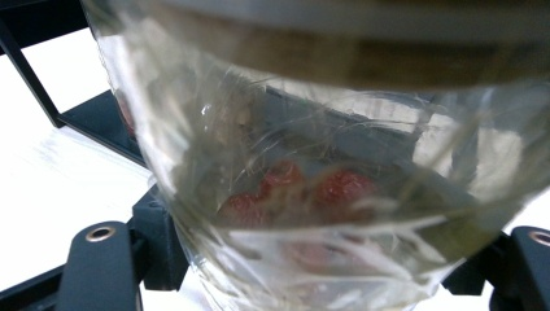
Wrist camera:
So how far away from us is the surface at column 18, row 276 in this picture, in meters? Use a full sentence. From the viewpoint of this photo, the surface at column 18, row 276 is 0.212 meters away.
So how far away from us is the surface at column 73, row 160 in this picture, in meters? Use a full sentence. From the viewpoint of this photo, the surface at column 73, row 160 is 0.298 meters away.
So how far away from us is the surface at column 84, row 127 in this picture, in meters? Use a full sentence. From the viewpoint of this photo, the surface at column 84, row 127 is 0.315 meters away.
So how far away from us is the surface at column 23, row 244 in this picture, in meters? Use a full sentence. From the viewpoint of this photo, the surface at column 23, row 244 is 0.230 meters away.
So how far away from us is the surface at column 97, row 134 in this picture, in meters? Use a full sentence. From the viewpoint of this photo, the surface at column 97, row 134 is 0.309 meters away.
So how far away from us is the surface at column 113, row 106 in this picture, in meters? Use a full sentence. From the viewpoint of this photo, the surface at column 113, row 106 is 0.345 meters away.
